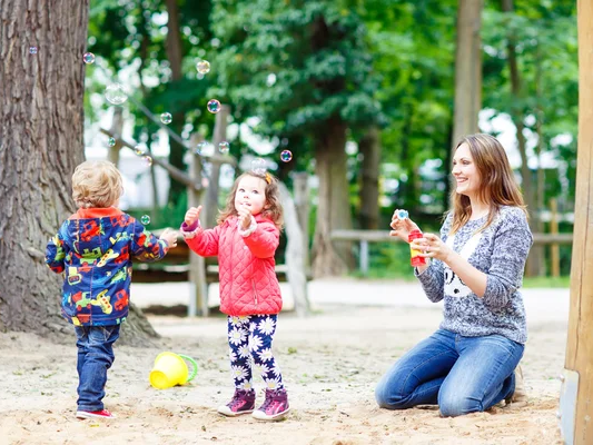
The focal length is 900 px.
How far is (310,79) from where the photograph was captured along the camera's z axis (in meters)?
18.8

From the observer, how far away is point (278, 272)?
12062 millimetres

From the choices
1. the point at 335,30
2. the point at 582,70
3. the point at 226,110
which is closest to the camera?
the point at 582,70

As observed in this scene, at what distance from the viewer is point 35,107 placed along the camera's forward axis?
5.82 metres

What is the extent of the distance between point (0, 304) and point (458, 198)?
10.1 ft

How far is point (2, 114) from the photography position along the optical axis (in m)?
5.73

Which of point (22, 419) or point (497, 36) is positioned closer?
point (22, 419)

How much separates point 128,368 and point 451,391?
220 cm

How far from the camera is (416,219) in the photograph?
24.7m

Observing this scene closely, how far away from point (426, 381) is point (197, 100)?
62.2 ft

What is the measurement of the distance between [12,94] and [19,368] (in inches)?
69.6

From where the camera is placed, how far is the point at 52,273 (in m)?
5.88

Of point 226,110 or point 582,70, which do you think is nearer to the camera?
point 582,70

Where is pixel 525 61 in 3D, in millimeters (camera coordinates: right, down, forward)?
(5297, -3716, 20773)

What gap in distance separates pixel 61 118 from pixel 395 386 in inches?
118

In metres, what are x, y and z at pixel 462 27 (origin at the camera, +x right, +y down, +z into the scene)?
(3.10, -3.65, 16.81)

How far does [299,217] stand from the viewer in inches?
520

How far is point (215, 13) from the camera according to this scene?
20898 millimetres

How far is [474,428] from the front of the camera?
12.2ft

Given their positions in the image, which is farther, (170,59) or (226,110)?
(170,59)

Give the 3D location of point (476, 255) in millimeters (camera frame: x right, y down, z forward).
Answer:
(849, 155, 4234)

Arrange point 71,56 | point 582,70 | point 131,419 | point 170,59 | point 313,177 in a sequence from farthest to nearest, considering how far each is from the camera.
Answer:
point 313,177, point 170,59, point 71,56, point 131,419, point 582,70

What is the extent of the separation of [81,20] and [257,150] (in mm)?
17316
